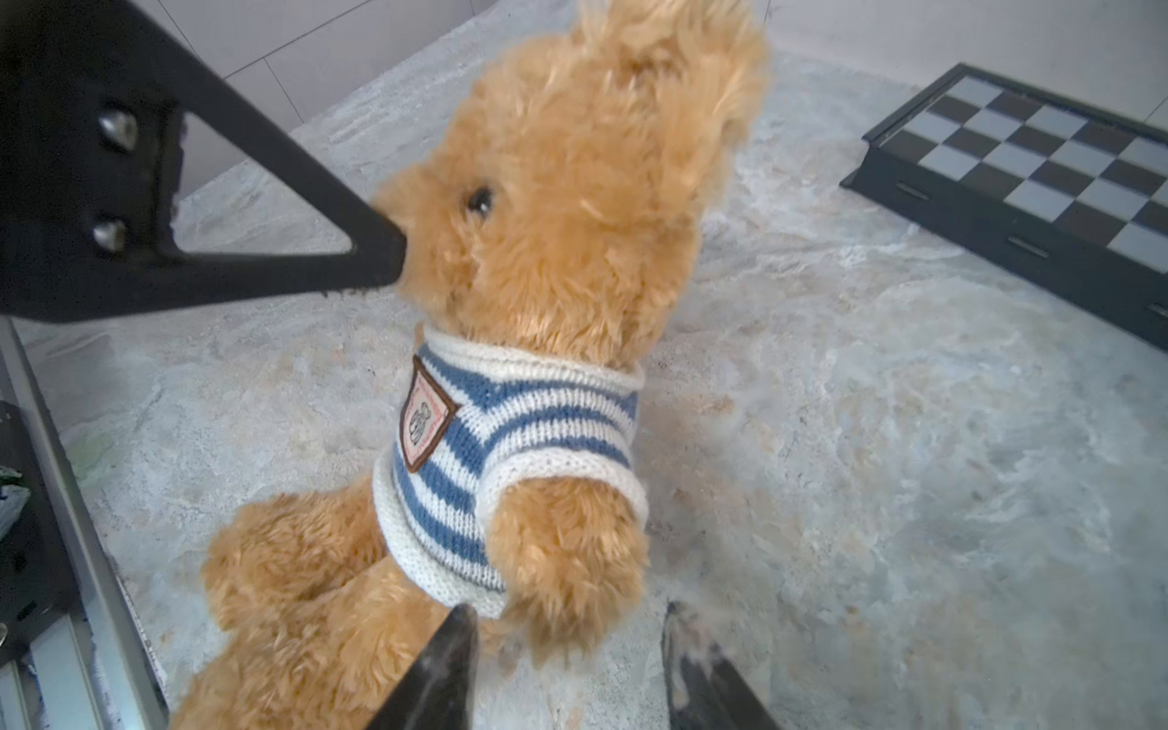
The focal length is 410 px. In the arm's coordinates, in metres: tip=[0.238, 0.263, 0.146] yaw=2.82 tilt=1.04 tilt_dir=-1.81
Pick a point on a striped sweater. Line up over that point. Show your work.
Striped sweater: at (508, 417)
Going straight down, the gripper lands at: (594, 652)
Offset right in the image ≈ -0.017 m
Offset up in the image ≈ 0.057 m
Image right, in the arm's axes = (cos(yaw), sin(yaw)) = (cos(2.82), sin(2.82)) = (-0.949, 0.316)
Image up, in the arm's axes = (-sin(yaw), cos(yaw)) = (-0.316, -0.949)
Move = offset right × image right + offset up × image up = -0.017 × (-0.949, 0.316) + 0.057 × (-0.316, -0.949) = (-0.002, -0.059) m
Goal = tip + move = (0.238, 0.263) + (-0.002, -0.059) = (0.236, 0.204) m
Length of the move = √((-0.002)² + (-0.059)²) = 0.059 m
Lined up to begin with (within 0.02 m)? 0.059 ≥ 0.02, so no
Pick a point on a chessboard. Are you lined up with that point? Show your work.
Chessboard: at (1032, 176)
Going straight down, the gripper lands at: (594, 652)
Offset right in the image ≈ 0.302 m
Offset up in the image ≈ 0.247 m
Image right, in the arm's axes = (cos(yaw), sin(yaw)) = (cos(2.82), sin(2.82)) = (-0.949, 0.316)
Image up, in the arm's axes = (-sin(yaw), cos(yaw)) = (-0.316, -0.949)
Move = offset right × image right + offset up × image up = 0.302 × (-0.949, 0.316) + 0.247 × (-0.316, -0.949) = (-0.365, -0.139) m
Goal = tip + move = (0.238, 0.263) + (-0.365, -0.139) = (-0.127, 0.124) m
Length of the move = √((-0.365)² + (-0.139)²) = 0.391 m
Lined up (within 0.02 m)? 0.391 ≥ 0.02, so no
